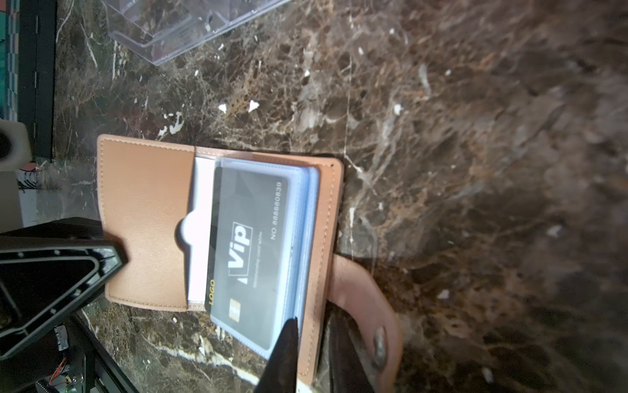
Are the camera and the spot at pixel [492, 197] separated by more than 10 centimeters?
no
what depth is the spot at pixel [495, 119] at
About 7.3 centimeters from the camera.
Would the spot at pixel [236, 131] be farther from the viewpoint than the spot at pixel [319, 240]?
yes
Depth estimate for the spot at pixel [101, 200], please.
Approximately 13.7 centimeters.
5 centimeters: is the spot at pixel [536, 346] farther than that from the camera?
yes
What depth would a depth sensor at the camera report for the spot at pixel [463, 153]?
Somewhere near 7.8 centimeters.
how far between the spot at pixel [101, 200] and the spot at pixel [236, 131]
My estimate is 9.3 centimeters.
